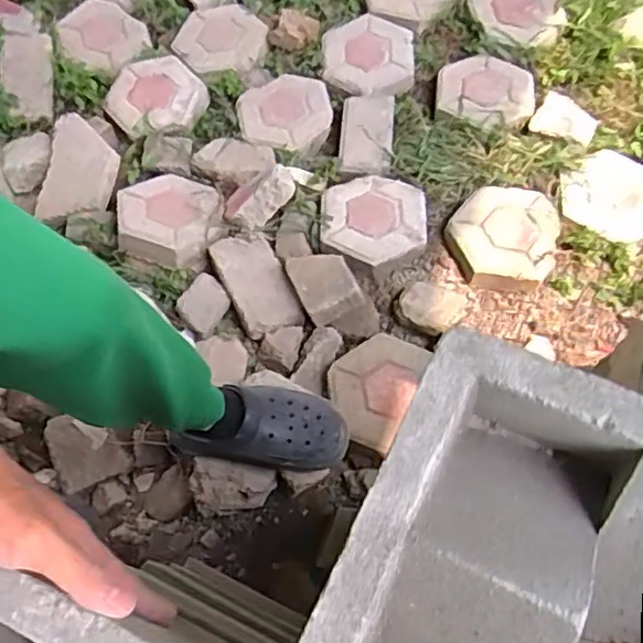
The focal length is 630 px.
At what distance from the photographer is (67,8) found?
4.851 feet

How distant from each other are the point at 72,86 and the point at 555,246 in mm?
1033

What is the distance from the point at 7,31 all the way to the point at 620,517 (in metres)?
1.525

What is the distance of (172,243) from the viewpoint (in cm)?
112.2

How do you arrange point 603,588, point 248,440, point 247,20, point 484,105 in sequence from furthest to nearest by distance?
point 247,20 > point 484,105 > point 248,440 > point 603,588

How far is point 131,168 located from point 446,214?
2.040 ft

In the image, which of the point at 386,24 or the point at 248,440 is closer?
the point at 248,440

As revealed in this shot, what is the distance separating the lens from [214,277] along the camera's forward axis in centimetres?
114.6

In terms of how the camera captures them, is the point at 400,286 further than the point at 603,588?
Yes

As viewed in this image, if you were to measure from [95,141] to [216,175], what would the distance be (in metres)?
0.238

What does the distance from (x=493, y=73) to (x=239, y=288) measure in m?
0.706

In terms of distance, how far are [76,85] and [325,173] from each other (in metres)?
0.574

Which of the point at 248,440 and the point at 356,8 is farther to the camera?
the point at 356,8

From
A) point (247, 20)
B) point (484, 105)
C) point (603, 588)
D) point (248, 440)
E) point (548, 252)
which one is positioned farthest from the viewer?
point (247, 20)

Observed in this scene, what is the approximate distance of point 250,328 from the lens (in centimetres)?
107.5

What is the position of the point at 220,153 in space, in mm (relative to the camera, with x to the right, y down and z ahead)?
(-203, -334, 1273)

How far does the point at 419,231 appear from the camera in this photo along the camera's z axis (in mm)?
1139

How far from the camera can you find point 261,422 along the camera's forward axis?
0.896 metres

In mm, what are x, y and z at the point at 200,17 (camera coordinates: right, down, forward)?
(-268, -671, 1417)

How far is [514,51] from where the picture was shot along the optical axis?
1.345m

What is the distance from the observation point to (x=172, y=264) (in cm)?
113.7

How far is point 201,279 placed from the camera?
1.126 meters

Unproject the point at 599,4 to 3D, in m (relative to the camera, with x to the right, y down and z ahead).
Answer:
(0.598, -0.680, 1.380)
